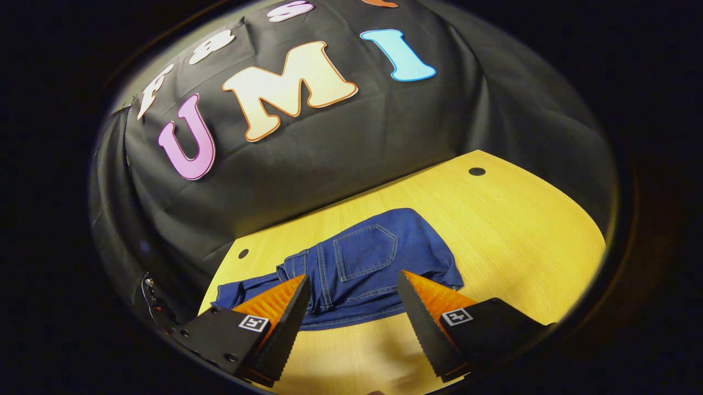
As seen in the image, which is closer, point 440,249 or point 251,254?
point 440,249

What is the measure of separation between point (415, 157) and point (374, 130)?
185 millimetres

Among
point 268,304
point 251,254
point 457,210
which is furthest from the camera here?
point 251,254

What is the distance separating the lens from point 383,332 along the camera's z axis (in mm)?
206

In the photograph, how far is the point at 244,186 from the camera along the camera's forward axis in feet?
1.770

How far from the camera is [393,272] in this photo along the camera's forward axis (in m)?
0.255

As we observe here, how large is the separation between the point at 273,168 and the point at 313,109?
0.242 m

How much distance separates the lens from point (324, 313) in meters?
0.250

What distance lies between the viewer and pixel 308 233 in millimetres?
543

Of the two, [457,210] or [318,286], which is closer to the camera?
[318,286]

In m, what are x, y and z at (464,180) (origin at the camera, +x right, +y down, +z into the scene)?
(0.357, -0.075, 0.473)

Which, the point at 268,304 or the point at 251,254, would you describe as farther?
the point at 251,254

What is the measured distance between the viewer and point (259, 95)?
0.387 meters

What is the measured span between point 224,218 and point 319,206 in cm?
41.1

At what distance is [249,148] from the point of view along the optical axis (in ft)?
1.553

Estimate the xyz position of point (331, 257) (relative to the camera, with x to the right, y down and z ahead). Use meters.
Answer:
(-0.038, 0.121, 0.323)

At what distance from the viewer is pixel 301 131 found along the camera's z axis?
47.9cm

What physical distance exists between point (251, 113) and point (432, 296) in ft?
2.011

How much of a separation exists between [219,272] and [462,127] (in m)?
1.161

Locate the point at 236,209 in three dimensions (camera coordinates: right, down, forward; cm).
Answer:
(-44.1, 3.5, 58.0)

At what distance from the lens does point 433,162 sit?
1.964 ft

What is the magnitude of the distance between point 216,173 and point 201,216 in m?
0.251

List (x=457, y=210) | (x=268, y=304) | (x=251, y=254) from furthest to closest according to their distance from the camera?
(x=251, y=254) > (x=457, y=210) > (x=268, y=304)
